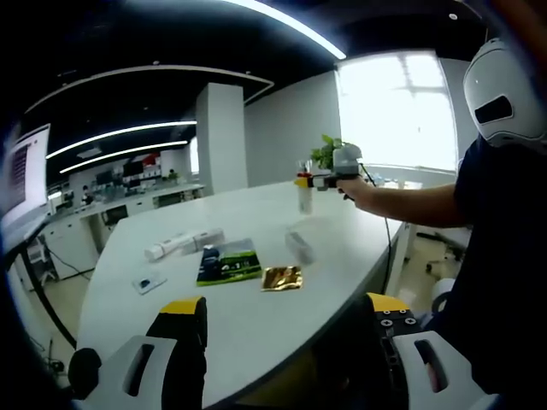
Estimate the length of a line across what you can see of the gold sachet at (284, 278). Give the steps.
Actual size ≈ 6.3 cm
Edge pixels: (262, 280), (302, 277)
Size in pixels = √((302 − 262)² + (280 − 277)²) = 40 px
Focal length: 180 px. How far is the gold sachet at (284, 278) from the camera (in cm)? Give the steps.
Depth = focal length × actual size ÷ size in pixels = 180 × 6.3 ÷ 40 = 28.4 cm
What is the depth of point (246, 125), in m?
3.859
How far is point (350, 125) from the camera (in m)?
2.308
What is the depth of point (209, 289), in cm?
26.0
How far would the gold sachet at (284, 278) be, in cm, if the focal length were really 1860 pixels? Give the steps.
Depth = focal length × actual size ÷ size in pixels = 1860 × 6.3 ÷ 40 = 292.9 cm
